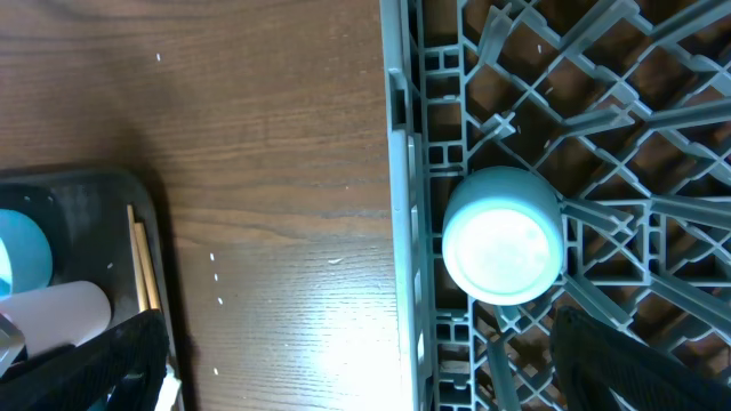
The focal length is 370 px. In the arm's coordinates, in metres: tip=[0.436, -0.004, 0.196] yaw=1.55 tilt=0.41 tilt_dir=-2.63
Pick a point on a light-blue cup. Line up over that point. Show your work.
Light-blue cup: at (26, 258)
Where the gripper would land: (405, 255)
Gap right in the picture ≈ -0.360 m
Gap up in the picture ≈ -0.038 m
Picture right, in the arm's axes = (cos(yaw), sin(yaw)) = (cos(1.55), sin(1.55)) = (0.021, 1.000)
Picture up, in the arm's axes = (-sin(yaw), cos(yaw)) = (-1.000, 0.021)
Move = gap right × picture right + gap up × picture up = -0.360 × (0.021, 1.000) + (-0.038) × (-1.000, 0.021) = (0.030, -0.361) m
New position = tip + move = (0.436, -0.004) + (0.030, -0.361) = (0.466, -0.365) m
Length of the move = √(0.030² + (-0.361)²) = 0.362 m
Already lined up (within 0.02 m)? 0.362 ≥ 0.02, so no
